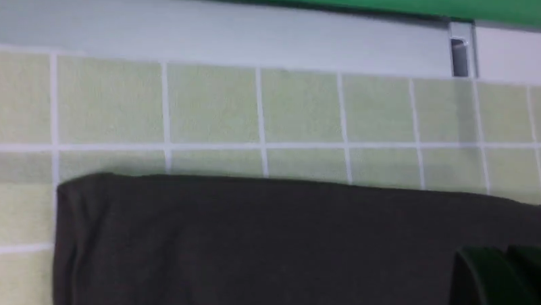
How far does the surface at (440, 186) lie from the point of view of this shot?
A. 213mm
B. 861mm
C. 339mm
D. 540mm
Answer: C.
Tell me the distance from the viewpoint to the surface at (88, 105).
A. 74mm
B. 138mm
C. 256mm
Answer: C.
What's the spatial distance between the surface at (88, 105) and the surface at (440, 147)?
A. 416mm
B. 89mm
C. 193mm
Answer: C.
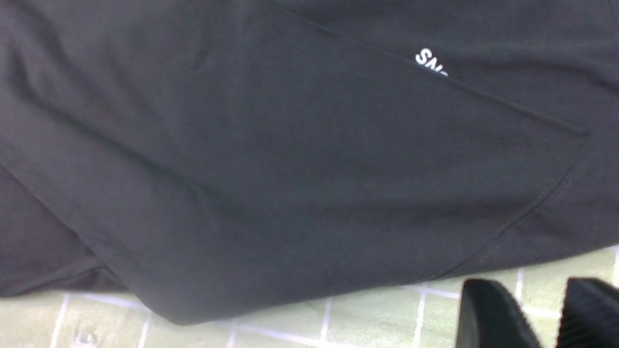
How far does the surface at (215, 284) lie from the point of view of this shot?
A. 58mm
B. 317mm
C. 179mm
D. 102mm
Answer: B.
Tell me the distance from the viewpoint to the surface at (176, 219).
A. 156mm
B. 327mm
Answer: B.
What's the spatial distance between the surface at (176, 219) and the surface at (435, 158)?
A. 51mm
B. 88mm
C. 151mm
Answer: C.
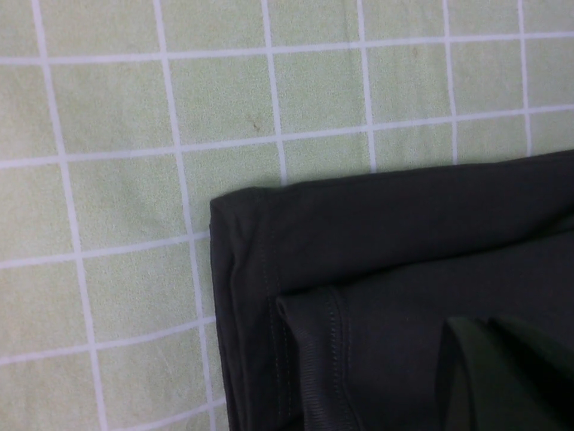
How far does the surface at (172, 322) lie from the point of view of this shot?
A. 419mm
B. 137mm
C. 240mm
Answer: C.
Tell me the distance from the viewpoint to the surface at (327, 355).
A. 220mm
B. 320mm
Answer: A.
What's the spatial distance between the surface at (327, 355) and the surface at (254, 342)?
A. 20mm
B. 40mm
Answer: B.
